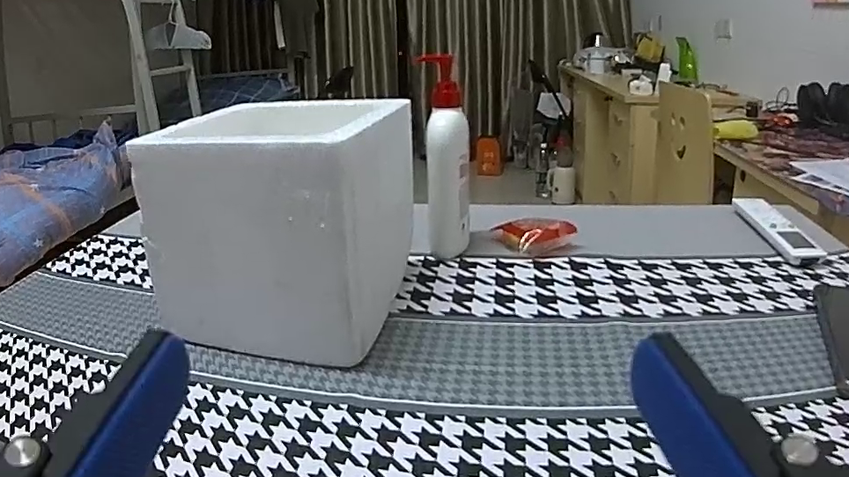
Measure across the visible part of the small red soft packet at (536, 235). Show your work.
Physical span ≈ 8.4 cm
Opposite edges: (494, 235), (574, 235)
Span in pixels = 574 − 494 = 80 px
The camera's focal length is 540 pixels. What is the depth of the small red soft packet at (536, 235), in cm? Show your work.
Depth = focal length × physical span ÷ span in pixels = 540 × 8.4 ÷ 80 = 56.7 cm
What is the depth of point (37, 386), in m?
0.311
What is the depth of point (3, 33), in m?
2.147
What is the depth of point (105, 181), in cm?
157.1
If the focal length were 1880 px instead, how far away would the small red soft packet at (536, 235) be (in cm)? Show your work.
Depth = focal length × physical span ÷ span in pixels = 1880 × 8.4 ÷ 80 = 197.4 cm
